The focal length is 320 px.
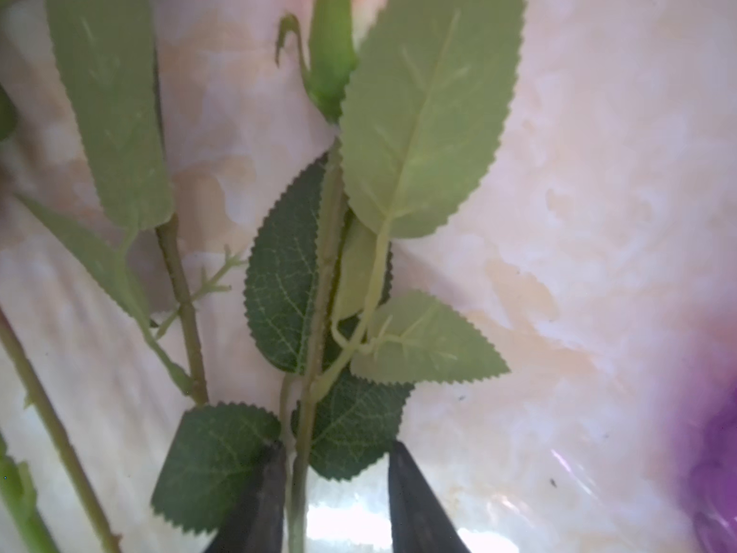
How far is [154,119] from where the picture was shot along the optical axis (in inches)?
2.86

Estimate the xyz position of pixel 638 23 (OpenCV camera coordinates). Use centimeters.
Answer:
(8.9, -7.9, 11.6)

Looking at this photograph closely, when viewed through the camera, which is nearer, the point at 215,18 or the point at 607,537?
the point at 215,18

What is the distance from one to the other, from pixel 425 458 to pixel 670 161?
12.5 cm

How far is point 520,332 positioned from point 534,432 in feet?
0.107

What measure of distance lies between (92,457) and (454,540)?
11.3 cm

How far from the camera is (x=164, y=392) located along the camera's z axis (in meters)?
0.099

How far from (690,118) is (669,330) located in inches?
2.65

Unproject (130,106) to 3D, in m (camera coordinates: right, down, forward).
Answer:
(-0.057, -0.038, 0.071)

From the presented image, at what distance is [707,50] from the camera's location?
0.119 metres

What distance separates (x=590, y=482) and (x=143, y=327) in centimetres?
15.4

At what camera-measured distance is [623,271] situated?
11.8 centimetres

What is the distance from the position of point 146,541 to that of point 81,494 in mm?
26

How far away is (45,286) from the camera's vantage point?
0.307 feet

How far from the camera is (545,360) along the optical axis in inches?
4.55

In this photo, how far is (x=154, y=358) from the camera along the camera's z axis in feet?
0.323

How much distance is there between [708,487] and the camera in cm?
11.2

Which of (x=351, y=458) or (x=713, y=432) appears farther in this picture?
(x=713, y=432)

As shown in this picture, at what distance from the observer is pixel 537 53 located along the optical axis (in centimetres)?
11.3

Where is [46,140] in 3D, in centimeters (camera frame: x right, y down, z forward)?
(-10.3, -4.1, 9.2)

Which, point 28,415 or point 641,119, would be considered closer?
point 28,415
